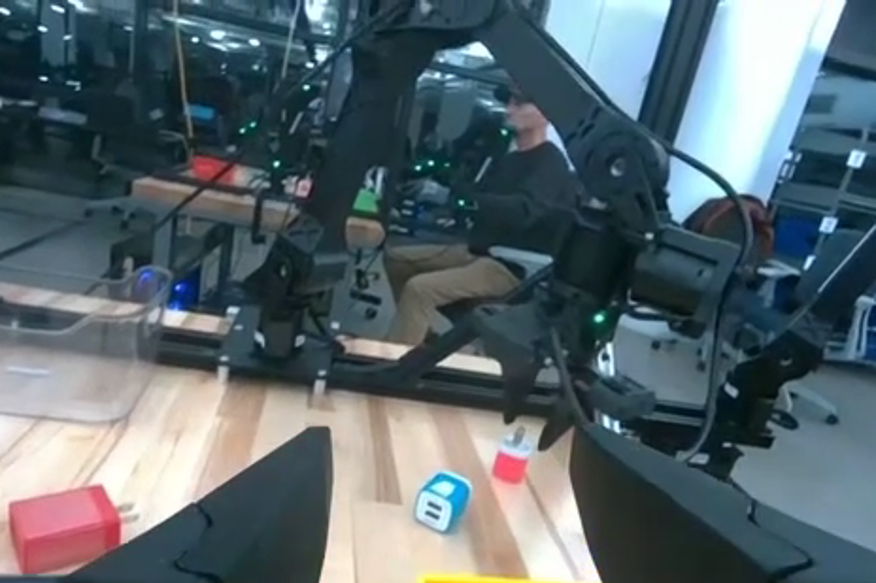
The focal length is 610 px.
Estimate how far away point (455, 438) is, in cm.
66.2
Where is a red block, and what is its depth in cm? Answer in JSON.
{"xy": [67, 521], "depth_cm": 38.0}
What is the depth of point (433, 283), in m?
2.552
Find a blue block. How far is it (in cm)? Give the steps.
Location: (444, 497)
Endpoints: (429, 527), (456, 475)
Apparent size = √((456 - 429)² + (527 - 475)²) = 59 px
Physical size ≈ 4.7 cm
Distance from the camera = focal length × physical size / apparent size = 610 × 4.7 / 59 = 48.6 cm
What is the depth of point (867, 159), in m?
4.395
